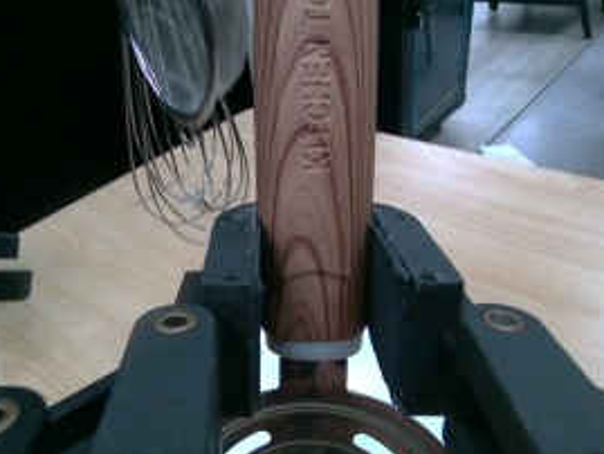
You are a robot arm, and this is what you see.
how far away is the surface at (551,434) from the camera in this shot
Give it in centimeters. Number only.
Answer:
5.2
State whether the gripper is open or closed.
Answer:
Closed around a utensil handle.
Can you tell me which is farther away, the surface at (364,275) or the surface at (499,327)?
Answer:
surface at (364,275)
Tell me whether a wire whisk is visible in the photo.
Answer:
Yes, a wire whisk is visible.
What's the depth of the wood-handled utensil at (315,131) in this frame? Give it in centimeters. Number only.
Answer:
9.1
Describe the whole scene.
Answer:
A black gripper holds a kitchen utensil by its wood-grain handle, with the slotted metal head at the bottom of the view. Behind it are a light wood tabletop, a wire whisk and a mesh strainer. Dark furniture and a grey floor can be seen in the background.
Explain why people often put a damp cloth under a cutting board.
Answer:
It keeps the board from sliding around while they chop.
